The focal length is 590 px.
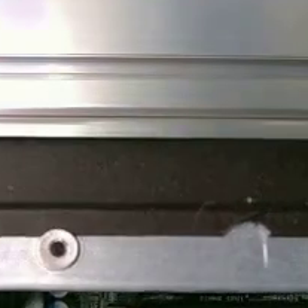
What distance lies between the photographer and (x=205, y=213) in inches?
2.77

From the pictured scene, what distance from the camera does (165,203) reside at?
0.07 metres

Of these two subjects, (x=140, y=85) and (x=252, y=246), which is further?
(x=140, y=85)

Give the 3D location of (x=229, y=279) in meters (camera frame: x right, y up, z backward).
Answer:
(0.009, -0.015, -0.070)

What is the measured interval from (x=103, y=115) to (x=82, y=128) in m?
0.01

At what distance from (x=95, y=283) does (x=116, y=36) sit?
0.20 metres

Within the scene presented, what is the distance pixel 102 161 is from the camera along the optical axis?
2.82 inches

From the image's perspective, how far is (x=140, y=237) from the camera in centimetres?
7.1

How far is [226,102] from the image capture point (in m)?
0.26

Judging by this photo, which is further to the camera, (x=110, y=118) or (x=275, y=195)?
(x=110, y=118)

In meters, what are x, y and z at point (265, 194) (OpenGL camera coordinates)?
(0.013, -0.005, -0.070)

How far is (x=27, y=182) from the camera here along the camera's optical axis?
0.07 metres

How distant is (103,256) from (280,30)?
0.20m

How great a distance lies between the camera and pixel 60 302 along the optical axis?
0.693 ft

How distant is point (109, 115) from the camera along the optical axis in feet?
0.85

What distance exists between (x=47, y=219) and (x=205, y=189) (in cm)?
1.9

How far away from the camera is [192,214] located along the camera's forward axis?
7.0 cm

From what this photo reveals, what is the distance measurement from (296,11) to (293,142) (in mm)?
196

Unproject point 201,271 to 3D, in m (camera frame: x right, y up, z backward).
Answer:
(0.006, -0.014, -0.070)
